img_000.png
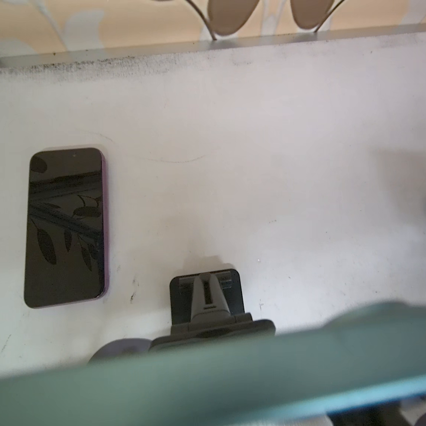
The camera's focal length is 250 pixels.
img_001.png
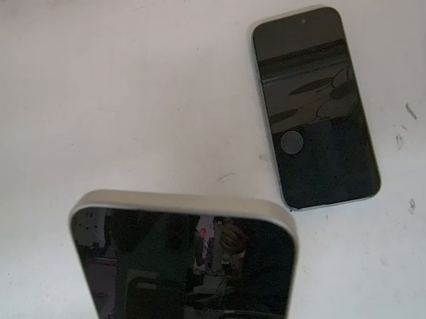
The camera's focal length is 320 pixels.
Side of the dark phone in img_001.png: right.
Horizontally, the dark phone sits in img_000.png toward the left.
